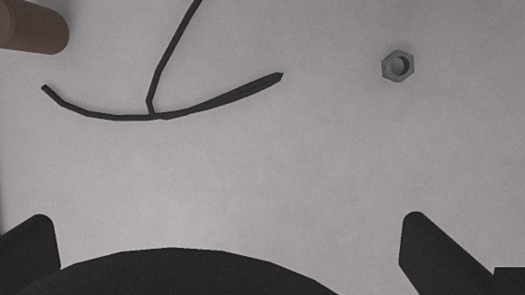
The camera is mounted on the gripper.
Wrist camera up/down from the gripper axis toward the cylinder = up
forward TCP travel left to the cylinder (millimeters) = 77
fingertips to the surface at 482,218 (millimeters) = 198
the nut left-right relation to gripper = right
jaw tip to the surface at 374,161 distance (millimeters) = 141
